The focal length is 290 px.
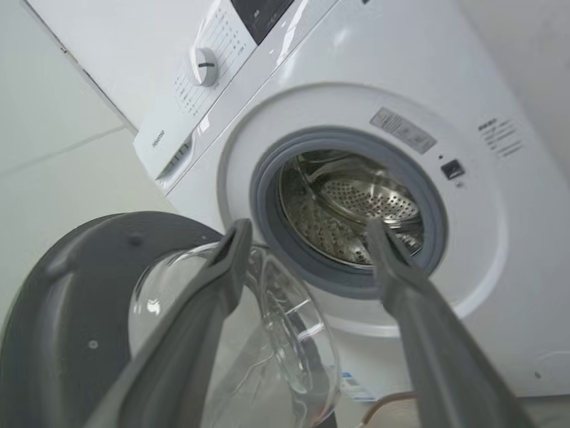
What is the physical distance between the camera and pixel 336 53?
347mm

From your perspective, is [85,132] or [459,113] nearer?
[459,113]

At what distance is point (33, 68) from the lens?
1233mm

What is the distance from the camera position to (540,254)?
35.3cm

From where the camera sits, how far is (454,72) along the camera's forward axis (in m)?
0.297

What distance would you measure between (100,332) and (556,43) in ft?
3.424

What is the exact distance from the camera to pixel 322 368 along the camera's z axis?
0.374 metres

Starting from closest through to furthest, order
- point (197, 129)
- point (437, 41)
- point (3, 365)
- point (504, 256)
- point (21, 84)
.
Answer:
point (3, 365), point (437, 41), point (504, 256), point (197, 129), point (21, 84)

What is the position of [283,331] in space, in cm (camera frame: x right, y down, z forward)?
(-0.2, 15.6, 39.4)

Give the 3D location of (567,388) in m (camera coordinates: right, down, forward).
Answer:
(0.482, 0.300, 0.450)

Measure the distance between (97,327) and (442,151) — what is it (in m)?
0.424

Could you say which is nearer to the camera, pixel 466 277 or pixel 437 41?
pixel 437 41

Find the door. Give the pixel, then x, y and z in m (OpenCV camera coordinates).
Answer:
(63, 309), at (-0.190, 0.082, 0.260)

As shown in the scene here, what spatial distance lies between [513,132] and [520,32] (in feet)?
2.006

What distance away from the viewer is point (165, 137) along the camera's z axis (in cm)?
58.4

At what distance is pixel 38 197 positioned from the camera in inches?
40.92

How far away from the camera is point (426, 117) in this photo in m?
0.346

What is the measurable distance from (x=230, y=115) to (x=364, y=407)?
2.537 ft
